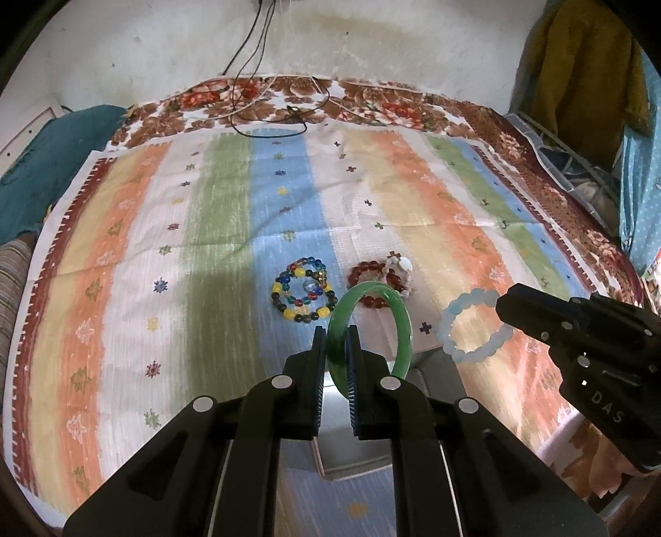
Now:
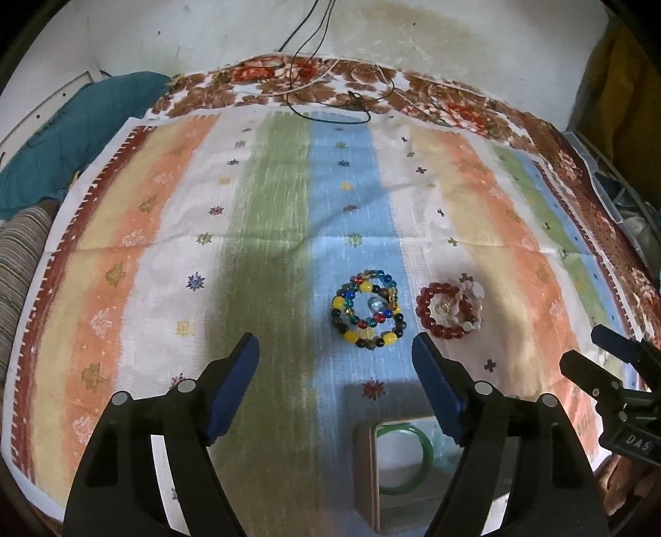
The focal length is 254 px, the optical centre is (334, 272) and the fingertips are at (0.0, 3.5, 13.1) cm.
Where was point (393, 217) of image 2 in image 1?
[324, 212]
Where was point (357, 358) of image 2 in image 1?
[296, 331]
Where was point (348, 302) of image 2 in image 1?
[285, 286]
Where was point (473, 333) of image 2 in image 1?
[403, 300]
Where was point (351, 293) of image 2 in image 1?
[286, 278]
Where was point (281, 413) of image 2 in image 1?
[235, 386]
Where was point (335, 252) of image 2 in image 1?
[273, 248]
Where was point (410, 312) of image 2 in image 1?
[342, 289]
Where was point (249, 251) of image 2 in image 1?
[201, 256]
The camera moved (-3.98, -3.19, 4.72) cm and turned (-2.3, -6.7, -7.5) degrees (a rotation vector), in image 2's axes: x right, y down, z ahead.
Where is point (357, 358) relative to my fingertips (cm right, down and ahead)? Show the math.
Match in image 1: (296, 331)
Lens distortion: small
Corrected for the turn = (296, 331) rotated by (2.3, 6.7, 7.5) degrees = (320, 316)
Disparity in y = 316 - 358 = -42 px
Pixels from centre = 316 - 272 = 44 px
Depth = (focal length * move down - pixels from centre * move ahead) / disparity = (254 * (-3.19) - 44 * 4.72) / (-42) = (-810.26 - 207.68) / (-42) = -1017.94 / (-42) = 24.2 cm
Right of the camera ≈ 2.3 cm
Down from the camera ≈ 8.6 cm
Offset = (right, down, depth) - fingertips = (2.3, 8.6, 24.2) - (0.0, 3.5, 13.1) = (2.3, 5.1, 11.1) cm
Between the fingers? no
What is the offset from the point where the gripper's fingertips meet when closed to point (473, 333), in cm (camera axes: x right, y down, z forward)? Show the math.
Match in image 1: (403, 300)
Lens distortion: too large to triangulate
Estimated depth ≈ 26.0 cm
Right of the camera ≈ 16.2 cm
Down from the camera ≈ 7.1 cm
Offset = (right, down, depth) - fingertips = (16.2, 7.1, 26.0) - (0.0, 3.5, 13.1) = (16.2, 3.6, 12.9) cm
Between the fingers? no
